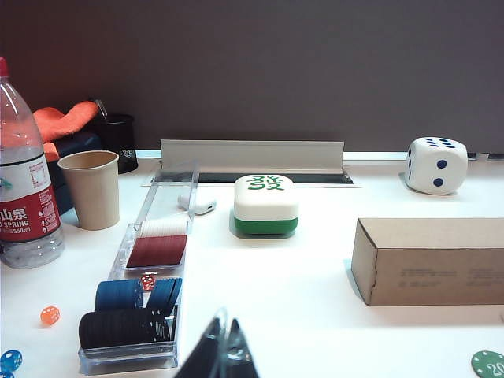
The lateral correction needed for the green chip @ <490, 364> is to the right.
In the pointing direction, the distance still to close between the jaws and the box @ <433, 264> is 20.5 cm.
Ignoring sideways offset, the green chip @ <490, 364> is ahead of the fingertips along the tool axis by 12.6 cm.
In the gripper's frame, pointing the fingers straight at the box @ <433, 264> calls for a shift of 17.5 cm right and 15.1 cm down.
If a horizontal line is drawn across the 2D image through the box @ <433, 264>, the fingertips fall below it.
